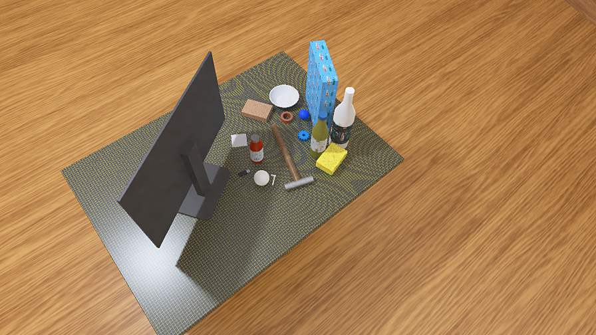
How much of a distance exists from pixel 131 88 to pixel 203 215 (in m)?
1.50

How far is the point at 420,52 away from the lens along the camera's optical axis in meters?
2.69

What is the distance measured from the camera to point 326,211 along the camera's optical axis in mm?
1337

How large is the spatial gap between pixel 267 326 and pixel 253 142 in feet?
2.96

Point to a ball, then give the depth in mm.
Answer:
(261,177), 1338 mm

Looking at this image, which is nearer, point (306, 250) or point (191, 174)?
point (191, 174)

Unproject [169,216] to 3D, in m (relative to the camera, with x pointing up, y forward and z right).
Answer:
(-0.153, 1.162, -0.399)

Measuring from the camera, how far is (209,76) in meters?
1.17

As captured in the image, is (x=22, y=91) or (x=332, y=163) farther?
(x=22, y=91)

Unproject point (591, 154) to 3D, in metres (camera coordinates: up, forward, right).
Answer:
(0.079, 2.280, 1.797)

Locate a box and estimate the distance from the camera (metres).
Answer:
(257, 110), 1.532 metres

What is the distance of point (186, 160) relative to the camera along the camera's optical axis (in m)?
1.13

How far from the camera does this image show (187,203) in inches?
52.08

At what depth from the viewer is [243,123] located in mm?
1527

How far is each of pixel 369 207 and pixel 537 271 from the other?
89.1 cm

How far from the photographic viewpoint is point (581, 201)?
2.11 m

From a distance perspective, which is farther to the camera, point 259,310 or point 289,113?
point 259,310

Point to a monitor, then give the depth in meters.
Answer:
(180, 161), 1.132 meters

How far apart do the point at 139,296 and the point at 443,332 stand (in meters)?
1.34

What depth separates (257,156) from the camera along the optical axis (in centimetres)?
138.7

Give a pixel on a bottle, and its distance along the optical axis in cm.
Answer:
(343, 120), 131.8 cm
